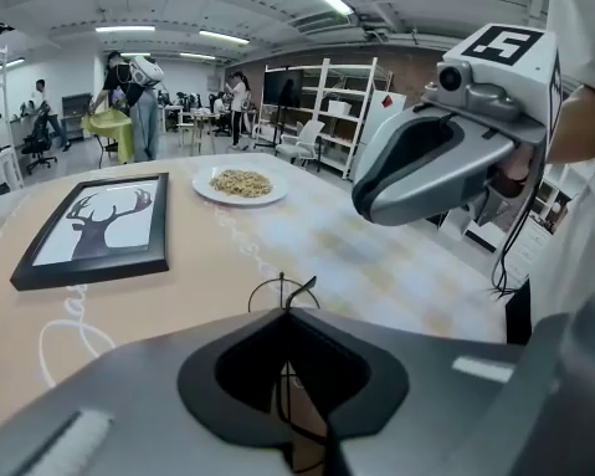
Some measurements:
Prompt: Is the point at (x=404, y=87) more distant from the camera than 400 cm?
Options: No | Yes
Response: No

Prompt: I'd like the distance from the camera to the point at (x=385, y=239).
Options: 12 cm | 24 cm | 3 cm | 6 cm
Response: 24 cm

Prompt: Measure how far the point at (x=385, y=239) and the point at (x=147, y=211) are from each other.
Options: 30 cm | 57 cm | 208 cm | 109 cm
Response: 30 cm

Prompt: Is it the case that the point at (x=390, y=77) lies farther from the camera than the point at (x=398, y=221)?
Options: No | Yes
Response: Yes

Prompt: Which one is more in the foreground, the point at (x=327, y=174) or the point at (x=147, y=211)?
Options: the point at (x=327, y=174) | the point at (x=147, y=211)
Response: the point at (x=147, y=211)

